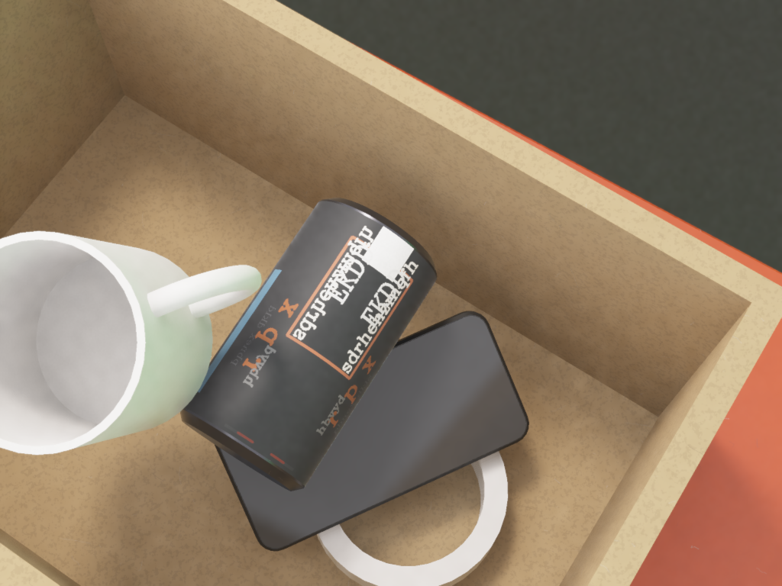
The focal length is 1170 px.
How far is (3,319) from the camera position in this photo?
48.3cm

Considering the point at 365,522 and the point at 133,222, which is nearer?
the point at 365,522

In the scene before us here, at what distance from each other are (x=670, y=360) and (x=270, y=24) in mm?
240

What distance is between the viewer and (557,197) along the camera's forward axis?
0.484m

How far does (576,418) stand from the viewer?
24.32 inches

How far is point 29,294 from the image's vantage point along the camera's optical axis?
19.57 inches

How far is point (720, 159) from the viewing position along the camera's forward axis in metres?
1.159

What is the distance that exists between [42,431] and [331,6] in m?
0.948

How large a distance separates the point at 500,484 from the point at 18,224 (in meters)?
0.304

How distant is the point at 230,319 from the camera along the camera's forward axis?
2.089ft

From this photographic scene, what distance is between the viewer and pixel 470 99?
133.0cm

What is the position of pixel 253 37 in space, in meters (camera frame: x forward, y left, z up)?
(0.527, 0.062, 0.115)

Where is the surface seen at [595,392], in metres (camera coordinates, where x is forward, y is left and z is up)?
(0.623, -0.108, -0.053)

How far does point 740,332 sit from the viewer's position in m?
0.459

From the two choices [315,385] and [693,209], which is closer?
[315,385]

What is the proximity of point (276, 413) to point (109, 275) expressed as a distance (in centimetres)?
9.6

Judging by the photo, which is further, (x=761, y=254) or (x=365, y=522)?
(x=761, y=254)
